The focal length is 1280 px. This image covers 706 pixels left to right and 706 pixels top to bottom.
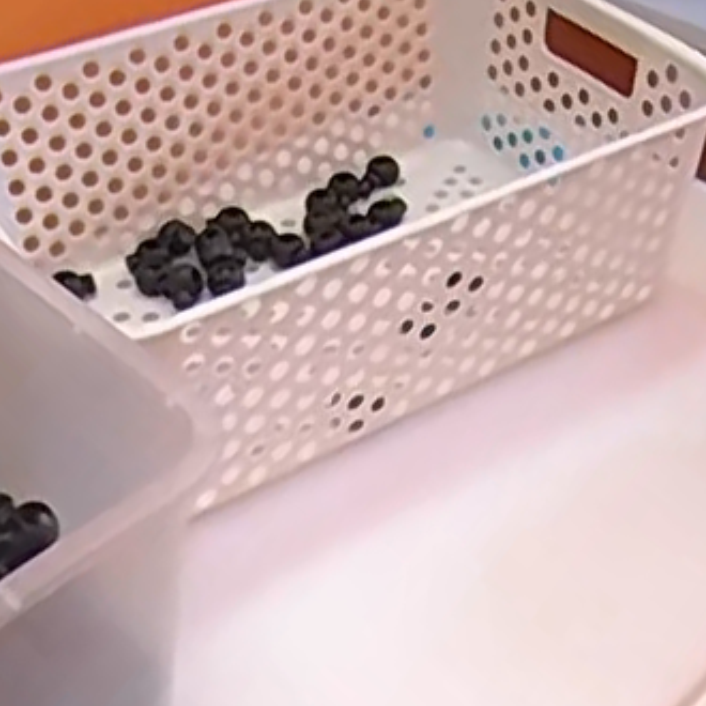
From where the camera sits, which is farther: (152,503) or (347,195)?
(347,195)

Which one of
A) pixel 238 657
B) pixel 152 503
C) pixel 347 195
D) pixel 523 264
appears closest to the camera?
pixel 152 503

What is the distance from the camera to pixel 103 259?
2.074 ft

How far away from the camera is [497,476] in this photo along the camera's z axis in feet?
1.74

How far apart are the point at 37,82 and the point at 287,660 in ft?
0.93

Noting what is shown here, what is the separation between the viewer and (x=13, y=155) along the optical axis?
0.59 meters

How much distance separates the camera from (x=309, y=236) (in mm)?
635

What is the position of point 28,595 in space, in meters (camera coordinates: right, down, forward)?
(-0.076, 0.057, 0.308)

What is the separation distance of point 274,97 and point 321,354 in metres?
0.21

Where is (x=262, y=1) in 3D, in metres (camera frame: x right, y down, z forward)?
(-0.044, -0.171, 0.617)

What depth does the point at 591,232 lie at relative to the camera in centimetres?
54.3

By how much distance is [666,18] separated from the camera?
2.342ft

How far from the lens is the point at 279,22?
0.63 m

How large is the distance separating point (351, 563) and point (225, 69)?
26.3 cm

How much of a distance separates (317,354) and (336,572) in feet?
0.27

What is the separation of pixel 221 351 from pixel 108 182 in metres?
0.18

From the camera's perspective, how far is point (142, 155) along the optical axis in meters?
0.62

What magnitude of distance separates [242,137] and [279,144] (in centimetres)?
2.2

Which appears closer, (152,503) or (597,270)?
(152,503)

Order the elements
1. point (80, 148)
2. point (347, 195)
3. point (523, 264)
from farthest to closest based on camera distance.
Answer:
point (347, 195)
point (80, 148)
point (523, 264)

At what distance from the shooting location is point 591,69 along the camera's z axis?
2.038 ft

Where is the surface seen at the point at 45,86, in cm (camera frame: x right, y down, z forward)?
(-13.8, -12.0, 57.7)

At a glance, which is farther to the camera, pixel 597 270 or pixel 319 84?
pixel 319 84
